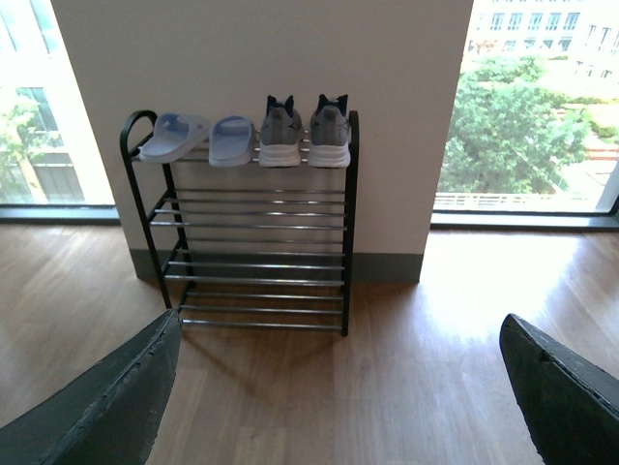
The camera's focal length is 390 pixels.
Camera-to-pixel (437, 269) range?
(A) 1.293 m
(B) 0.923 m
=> (A)
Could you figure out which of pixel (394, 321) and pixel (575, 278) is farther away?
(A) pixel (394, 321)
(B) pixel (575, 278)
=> (B)
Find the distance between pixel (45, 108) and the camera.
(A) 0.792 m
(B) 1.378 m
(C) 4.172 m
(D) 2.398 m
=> (B)
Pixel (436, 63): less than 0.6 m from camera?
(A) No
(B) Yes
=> (A)
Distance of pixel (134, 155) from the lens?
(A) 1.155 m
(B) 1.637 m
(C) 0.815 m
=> (C)
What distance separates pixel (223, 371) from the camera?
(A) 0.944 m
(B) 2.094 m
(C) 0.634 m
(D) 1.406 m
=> (A)
